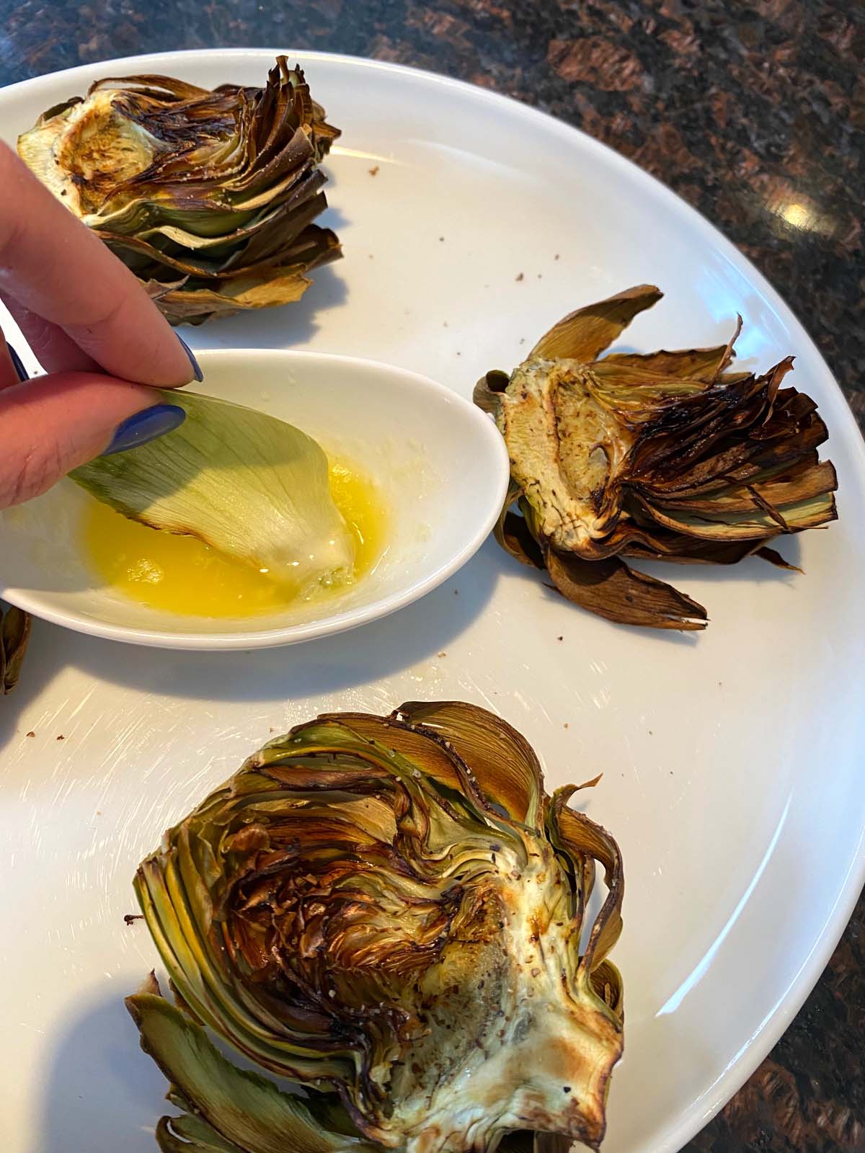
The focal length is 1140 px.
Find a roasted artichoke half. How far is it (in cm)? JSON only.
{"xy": [649, 461], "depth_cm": 25.6}
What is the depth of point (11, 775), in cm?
25.0
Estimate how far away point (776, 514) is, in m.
0.256
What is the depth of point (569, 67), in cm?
35.4
